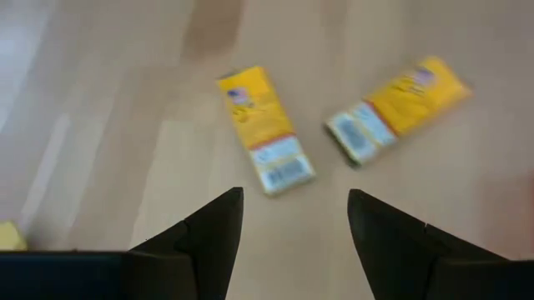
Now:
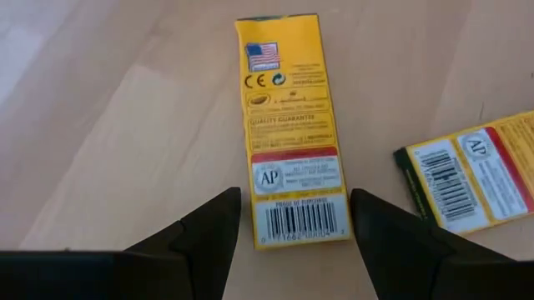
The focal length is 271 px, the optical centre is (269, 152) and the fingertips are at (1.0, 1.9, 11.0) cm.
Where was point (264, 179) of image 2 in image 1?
[260, 158]
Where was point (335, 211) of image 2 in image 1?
[302, 164]
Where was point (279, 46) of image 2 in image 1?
[245, 88]
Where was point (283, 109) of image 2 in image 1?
[258, 120]
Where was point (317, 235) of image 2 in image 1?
[295, 178]
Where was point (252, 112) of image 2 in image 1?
[241, 127]
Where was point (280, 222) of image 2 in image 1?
[274, 177]
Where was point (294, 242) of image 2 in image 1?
[285, 185]
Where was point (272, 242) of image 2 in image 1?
[273, 188]
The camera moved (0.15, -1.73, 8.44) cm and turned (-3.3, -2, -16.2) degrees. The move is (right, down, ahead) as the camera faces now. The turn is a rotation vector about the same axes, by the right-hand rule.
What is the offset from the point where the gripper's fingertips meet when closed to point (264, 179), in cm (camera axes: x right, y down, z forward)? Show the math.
Same point in image 1: (260, 158)
Lens distortion: small
With the camera's turn undone = (260, 158) rotated by (3.3, 2, 16.2) degrees = (270, 141)
Disparity in y = 141 − 179 = -38 px
Pixels from centre = 141 − 152 = -11 px
Depth = (focal length × move down − pixels from centre × move ahead) ÷ disparity = (271 × (-1.73) − (-11) × 8.44) ÷ (-38) = (-468.83 − (-92.84)) ÷ (-38) = -375.99 ÷ (-38) = 9.9 cm
Right of the camera = (x − centre x) × depth ÷ focal length = (264 − 269) × 9.9 ÷ 271 = -0.2 cm
Down from the camera = (y − centre y) × depth ÷ focal length = (179 − 152) × 9.9 ÷ 271 = 1.0 cm
Offset = (right, down, depth) − fingertips = (-0.2, 1.0, 9.9) − (1.0, 1.9, 11.0) = (-1.2, -0.9, -1.1) cm
Between the fingers? maybe
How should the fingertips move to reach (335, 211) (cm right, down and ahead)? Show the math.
Same point in image 1: (302, 164)
Lens distortion: small
With the camera's turn undone = (302, 164) rotated by (3.3, 2, 16.2) degrees = (309, 159)
Disparity in y = 159 − 211 = -52 px
Pixels from centre = 159 − 152 = 7 px
Depth = (focal length × move down − pixels from centre × move ahead) ÷ disparity = (271 × (-1.73) − 7 × 8.44) ÷ (-52) = (-468.83 − 59.08) ÷ (-52) = -527.91 ÷ (-52) = 10.2 cm
Right of the camera = (x − centre x) × depth ÷ focal length = (335 − 269) × 10.2 ÷ 271 = 2.5 cm
Down from the camera = (y − centre y) × depth ÷ focal length = (211 − 152) × 10.2 ÷ 271 = 2.2 cm
Offset = (right, down, depth) − fingertips = (2.5, 2.2, 10.2) − (1.0, 1.9, 11.0) = (1.5, 0.3, -0.8) cm
Between the fingers? yes
